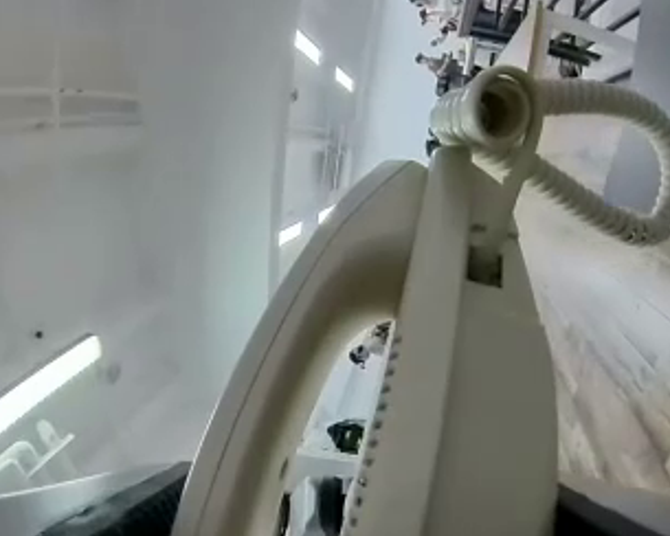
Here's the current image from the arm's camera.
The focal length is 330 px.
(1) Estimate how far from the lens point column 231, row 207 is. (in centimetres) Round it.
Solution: 266 cm
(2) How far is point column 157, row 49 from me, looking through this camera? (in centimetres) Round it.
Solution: 232 cm
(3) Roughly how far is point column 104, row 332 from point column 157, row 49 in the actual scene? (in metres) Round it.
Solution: 2.41 m
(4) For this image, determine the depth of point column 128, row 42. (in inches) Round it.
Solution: 91 in
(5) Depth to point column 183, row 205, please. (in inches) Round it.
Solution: 108 in
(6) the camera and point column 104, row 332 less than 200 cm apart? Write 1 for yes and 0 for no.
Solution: 0
